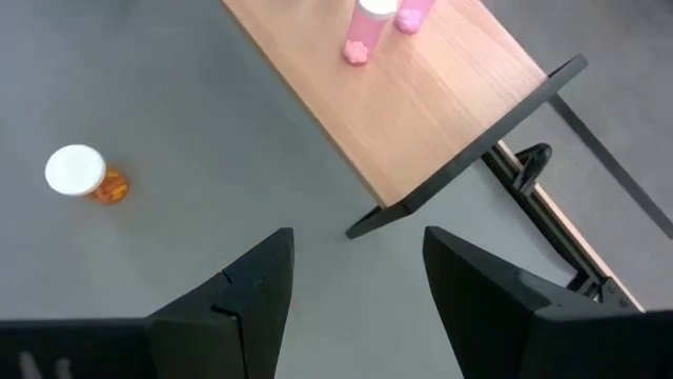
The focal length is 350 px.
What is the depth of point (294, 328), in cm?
35.9
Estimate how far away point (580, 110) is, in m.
1.588
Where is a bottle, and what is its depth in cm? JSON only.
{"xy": [365, 17], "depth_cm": 22.9}
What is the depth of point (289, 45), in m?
0.273
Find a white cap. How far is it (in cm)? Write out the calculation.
Position in the image: (76, 164)
Endpoints: (75, 144), (75, 195)
Size in the image = 195 − 144 = 51 px
True size ≈ 4.6 cm
Depth = focal length × true size ÷ size in the image = 350 × 4.6 ÷ 51 = 31.6 cm
